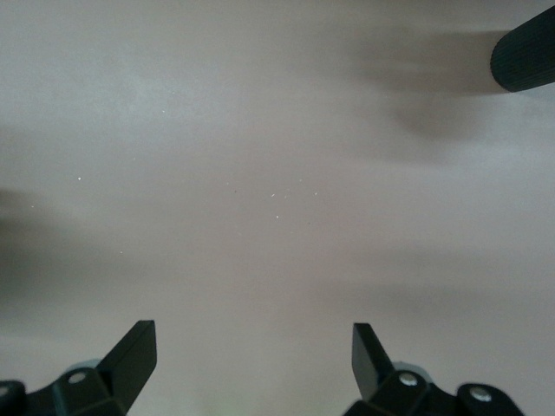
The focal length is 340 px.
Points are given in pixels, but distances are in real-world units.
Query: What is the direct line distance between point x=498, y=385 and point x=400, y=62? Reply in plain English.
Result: I'd say 24.2 inches.
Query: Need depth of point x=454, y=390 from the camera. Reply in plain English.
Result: Depth: 24.7 inches.
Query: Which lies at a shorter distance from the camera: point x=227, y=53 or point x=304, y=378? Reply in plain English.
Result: Point x=227, y=53 is nearer the lens.
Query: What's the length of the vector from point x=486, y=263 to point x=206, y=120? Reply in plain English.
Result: Approximately 21.6 inches.
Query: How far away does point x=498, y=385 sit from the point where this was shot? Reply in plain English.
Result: I'd say 24.6 inches.
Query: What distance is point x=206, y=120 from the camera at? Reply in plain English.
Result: Roughly 22.2 inches from the viewpoint.
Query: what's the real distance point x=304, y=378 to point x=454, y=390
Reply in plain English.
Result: 11.2 inches or so.
